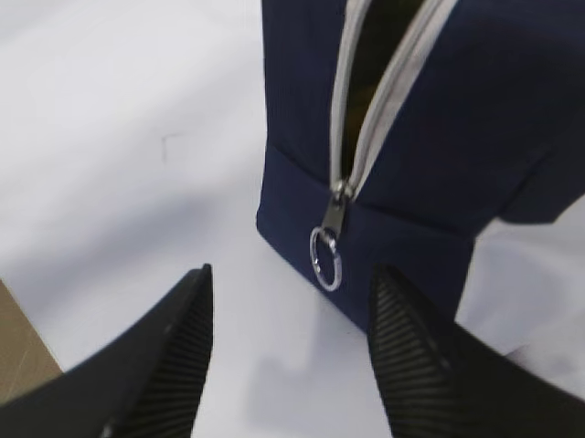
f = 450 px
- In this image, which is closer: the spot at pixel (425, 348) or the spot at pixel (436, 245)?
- the spot at pixel (425, 348)
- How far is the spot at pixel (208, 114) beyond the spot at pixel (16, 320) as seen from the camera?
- 13.0 centimeters
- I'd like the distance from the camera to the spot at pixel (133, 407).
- 6.3 centimeters
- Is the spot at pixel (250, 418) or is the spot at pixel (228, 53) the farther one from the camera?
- the spot at pixel (228, 53)
